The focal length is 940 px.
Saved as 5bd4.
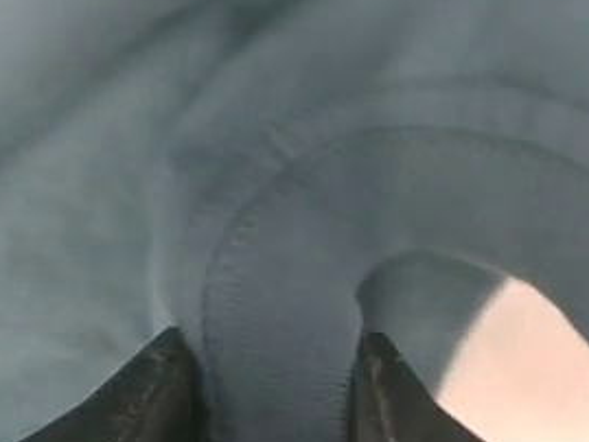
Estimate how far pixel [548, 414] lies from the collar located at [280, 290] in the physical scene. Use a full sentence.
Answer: A string stretched from the collar located at [280, 290] to pixel [548, 414] would measure 2.3 inches.
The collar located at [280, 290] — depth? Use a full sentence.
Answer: The depth at the collar located at [280, 290] is 5.6 inches.
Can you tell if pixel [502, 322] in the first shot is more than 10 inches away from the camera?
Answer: no
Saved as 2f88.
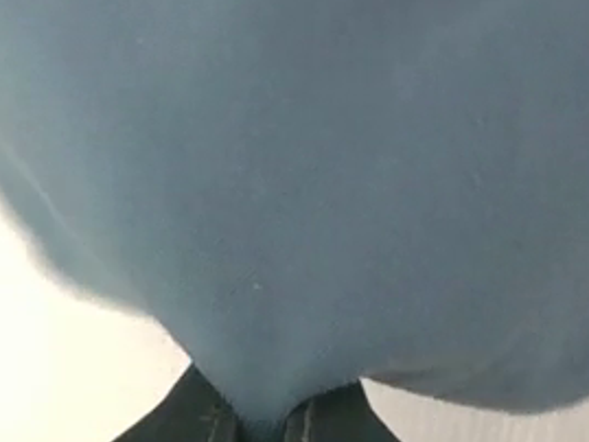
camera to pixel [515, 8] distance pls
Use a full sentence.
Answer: Pixel [515, 8] lies at roughly 7.9 inches from the camera.
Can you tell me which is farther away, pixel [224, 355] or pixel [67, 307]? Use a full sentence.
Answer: Out of pixel [224, 355] and pixel [67, 307], the one further from the camera is pixel [67, 307].
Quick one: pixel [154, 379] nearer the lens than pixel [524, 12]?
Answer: no
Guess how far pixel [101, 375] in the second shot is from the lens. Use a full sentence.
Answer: Seen from the camera, pixel [101, 375] in the second shot lies at a depth of 10.8 inches.
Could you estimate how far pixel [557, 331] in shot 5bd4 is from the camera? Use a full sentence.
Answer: The camera is separated from pixel [557, 331] in shot 5bd4 by 6.4 inches.
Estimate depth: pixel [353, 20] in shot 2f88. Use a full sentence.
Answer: Measured from the camera, pixel [353, 20] in shot 2f88 is 7.7 inches away.
